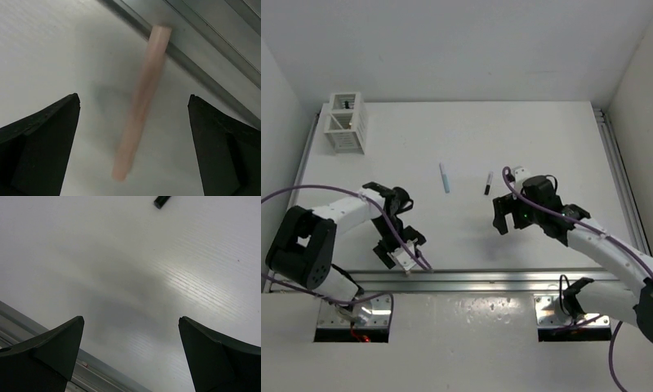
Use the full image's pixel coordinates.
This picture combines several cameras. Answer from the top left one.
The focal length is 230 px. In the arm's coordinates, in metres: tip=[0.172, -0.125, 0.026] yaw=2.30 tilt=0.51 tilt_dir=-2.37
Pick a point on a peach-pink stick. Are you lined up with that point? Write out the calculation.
Peach-pink stick: pixel (141, 128)
Going straight down, the gripper lands at: (136, 84)
Error right in the image ≈ 0.004 m
Error up in the image ≈ -0.038 m
Image right, in the arm's axes = (cos(yaw), sin(yaw)) = (cos(2.30), sin(2.30)) = (-0.666, 0.746)
Image up, in the arm's axes = (-sin(yaw), cos(yaw)) = (-0.746, -0.666)
Move = error right · image right + error up · image up = 0.004 · (-0.666, 0.746) + (-0.038) · (-0.746, -0.666) = (0.026, 0.028) m
Target = tip + move = (0.172, -0.125) + (0.026, 0.028) = (0.198, -0.097) m
Distance to move = √(0.026² + 0.028²) = 0.038 m
Lined up (within 0.02 m)? 0.038 ≥ 0.02, so no
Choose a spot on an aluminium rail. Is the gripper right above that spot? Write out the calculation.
Aluminium rail: pixel (219, 6)
Going straight down, the gripper lands at: (136, 84)
Error right in the image ≈ 0.056 m
Error up in the image ≈ 0.056 m
Image right, in the arm's axes = (cos(yaw), sin(yaw)) = (cos(2.30), sin(2.30)) = (-0.666, 0.746)
Image up, in the arm's axes = (-sin(yaw), cos(yaw)) = (-0.746, -0.666)
Move = error right · image right + error up · image up = 0.056 · (-0.666, 0.746) + 0.056 · (-0.746, -0.666) = (-0.079, 0.004) m
Target = tip + move = (0.172, -0.125) + (-0.079, 0.004) = (0.093, -0.121) m
Distance to move = √((-0.079)² + 0.004²) = 0.079 m
Lined up (within 0.02 m)? 0.079 ≥ 0.02, so no
